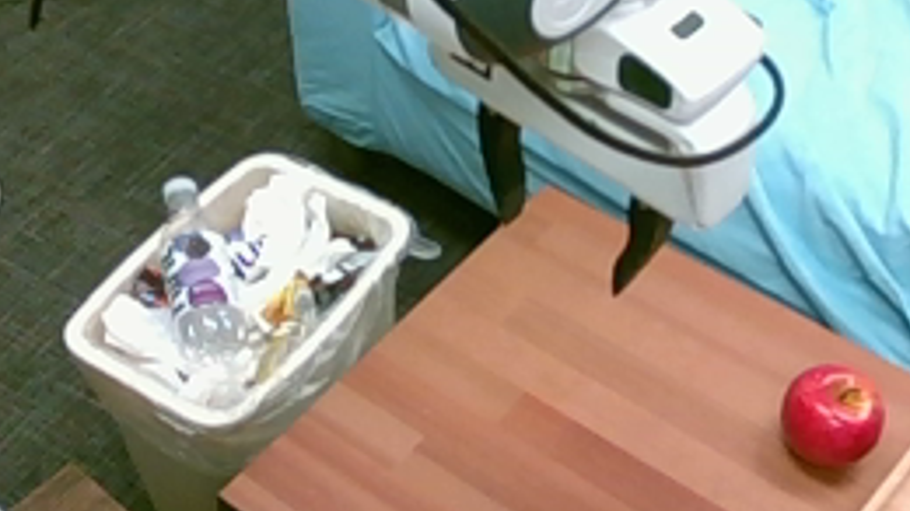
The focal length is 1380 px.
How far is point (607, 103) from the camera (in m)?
0.726
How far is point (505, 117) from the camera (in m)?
0.803
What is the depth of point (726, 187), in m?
0.711
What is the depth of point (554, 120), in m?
0.761
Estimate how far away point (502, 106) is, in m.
0.800
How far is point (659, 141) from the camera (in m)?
0.709
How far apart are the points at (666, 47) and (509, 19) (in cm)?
12.1
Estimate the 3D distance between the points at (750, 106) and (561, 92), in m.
0.103
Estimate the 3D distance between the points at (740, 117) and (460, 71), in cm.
17.8
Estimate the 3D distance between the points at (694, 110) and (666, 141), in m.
0.036
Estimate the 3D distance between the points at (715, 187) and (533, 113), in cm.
11.9
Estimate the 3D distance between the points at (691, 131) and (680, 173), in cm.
3.7
